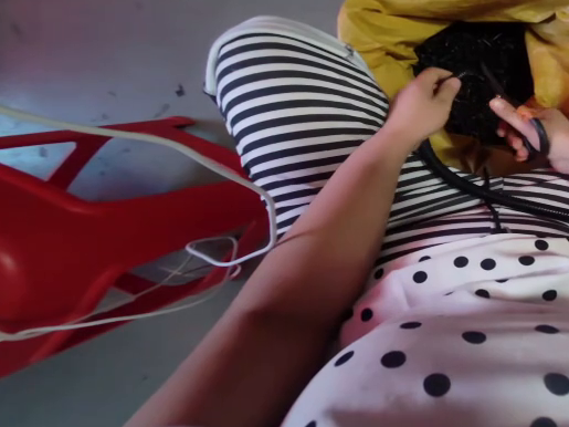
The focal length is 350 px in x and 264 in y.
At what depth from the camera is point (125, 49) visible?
0.97m

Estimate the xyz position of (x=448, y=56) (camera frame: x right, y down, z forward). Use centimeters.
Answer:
(26.4, -38.7, 57.8)

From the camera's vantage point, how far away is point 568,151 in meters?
0.27

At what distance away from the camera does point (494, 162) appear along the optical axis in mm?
532

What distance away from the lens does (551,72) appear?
1.409 feet

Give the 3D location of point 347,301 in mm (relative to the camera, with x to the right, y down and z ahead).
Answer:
(49, 94, 326)

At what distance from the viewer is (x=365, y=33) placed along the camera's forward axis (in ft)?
1.66

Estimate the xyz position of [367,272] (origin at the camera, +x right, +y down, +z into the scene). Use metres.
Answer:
(0.067, 0.071, 0.340)

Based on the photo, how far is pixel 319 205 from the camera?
1.099 ft

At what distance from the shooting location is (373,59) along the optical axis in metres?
0.52

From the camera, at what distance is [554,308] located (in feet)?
0.72

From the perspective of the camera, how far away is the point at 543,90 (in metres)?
0.45
